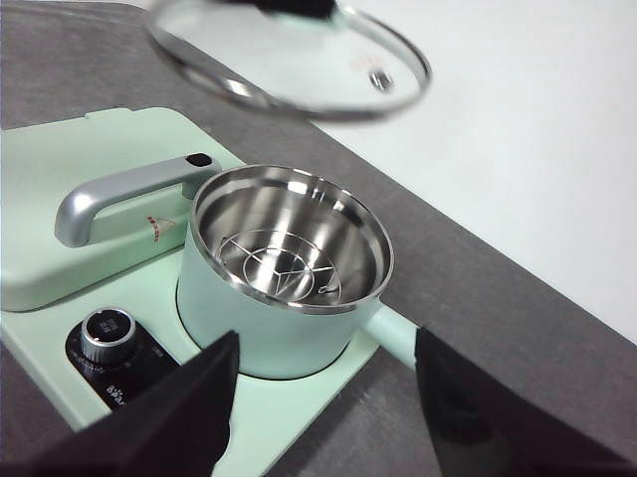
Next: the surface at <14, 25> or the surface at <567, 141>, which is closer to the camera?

surface at <567, 141>

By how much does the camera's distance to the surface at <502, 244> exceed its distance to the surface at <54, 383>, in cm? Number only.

41.6

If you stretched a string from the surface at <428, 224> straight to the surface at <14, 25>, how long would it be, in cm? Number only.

73.1

